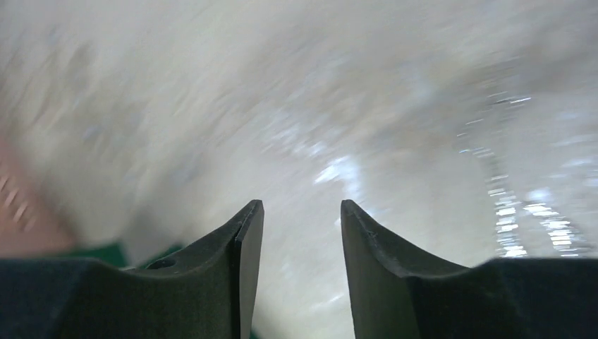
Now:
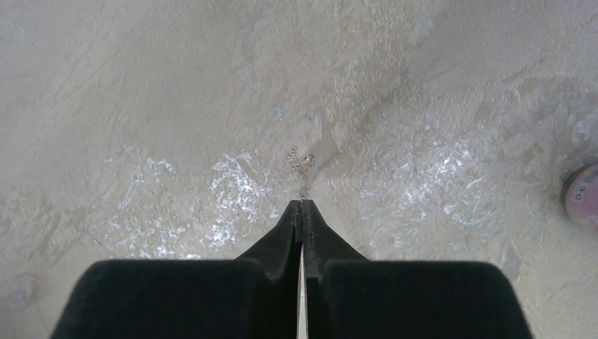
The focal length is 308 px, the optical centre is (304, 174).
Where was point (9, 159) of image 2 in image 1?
[204, 44]
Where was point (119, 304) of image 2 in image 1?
on the gripper
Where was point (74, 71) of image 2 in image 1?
out of view
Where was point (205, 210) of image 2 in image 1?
[374, 110]
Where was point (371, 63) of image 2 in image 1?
out of view
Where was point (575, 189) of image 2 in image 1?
out of view
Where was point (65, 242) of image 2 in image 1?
[232, 127]
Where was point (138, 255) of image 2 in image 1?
[294, 148]
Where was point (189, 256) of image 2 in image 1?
[344, 157]
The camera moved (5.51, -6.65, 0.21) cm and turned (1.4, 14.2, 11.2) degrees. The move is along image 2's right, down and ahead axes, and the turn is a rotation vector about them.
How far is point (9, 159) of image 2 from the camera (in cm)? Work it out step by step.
In image 1: (204, 44)
Lens distortion: small
Without the rotation = (204, 44) rotated by (-1.4, -14.2, -11.2) degrees = (85, 69)
Disparity in y = 69 - 159 = -90 px
Pixels from centre = 69 - 174 = -105 px
Depth = (focal length * move down - pixels from centre * move ahead) / disparity = (308 * (-6.65) - (-105) * 0.21) / (-90) = (-2048.2 - (-22.05)) / (-90) = -2026.15 / (-90) = 22.5 cm
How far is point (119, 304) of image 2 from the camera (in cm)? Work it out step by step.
In image 1: it moves with the camera, so can't triangulate
Depth ~ 3.1 cm
